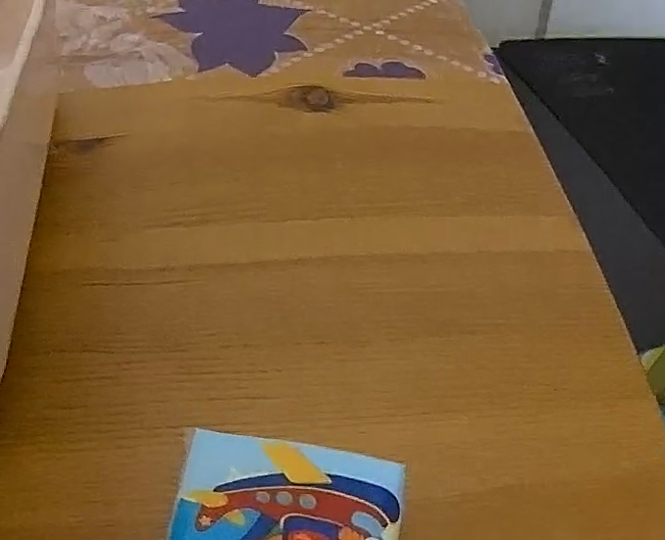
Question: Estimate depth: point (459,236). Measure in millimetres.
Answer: 228 mm.

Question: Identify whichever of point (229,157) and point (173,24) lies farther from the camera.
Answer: Point (173,24).

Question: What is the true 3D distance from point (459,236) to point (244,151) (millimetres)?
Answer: 78 mm.

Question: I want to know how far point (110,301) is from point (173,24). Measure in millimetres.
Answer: 158 mm.

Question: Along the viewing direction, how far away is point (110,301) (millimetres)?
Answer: 199 mm.

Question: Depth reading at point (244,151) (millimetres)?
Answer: 247 mm.

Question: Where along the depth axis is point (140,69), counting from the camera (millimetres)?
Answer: 279 mm.

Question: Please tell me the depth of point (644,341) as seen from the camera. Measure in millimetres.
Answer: 295 mm.

